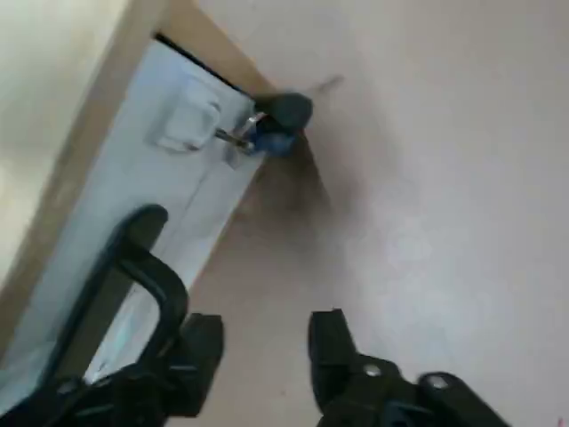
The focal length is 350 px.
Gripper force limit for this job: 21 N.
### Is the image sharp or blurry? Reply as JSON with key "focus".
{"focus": "blurry"}

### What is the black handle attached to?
The white panel

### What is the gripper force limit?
21 N

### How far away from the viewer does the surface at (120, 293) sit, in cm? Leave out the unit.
14.3

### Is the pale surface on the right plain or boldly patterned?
It looks plain, with only soft shading and no bold pattern.

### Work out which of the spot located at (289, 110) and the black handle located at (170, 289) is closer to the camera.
black handle

